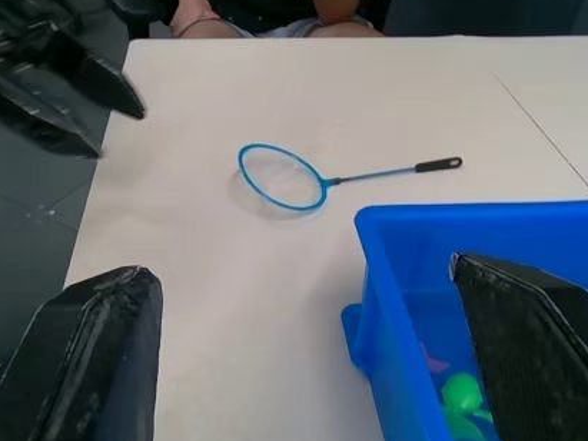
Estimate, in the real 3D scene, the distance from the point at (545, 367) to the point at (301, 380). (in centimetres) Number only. 26
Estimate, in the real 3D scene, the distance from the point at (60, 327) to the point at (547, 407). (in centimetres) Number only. 6
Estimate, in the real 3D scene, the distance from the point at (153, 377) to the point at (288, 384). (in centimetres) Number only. 24
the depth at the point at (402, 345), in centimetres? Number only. 24
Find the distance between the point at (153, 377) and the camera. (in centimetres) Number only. 9
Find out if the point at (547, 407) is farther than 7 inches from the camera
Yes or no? No
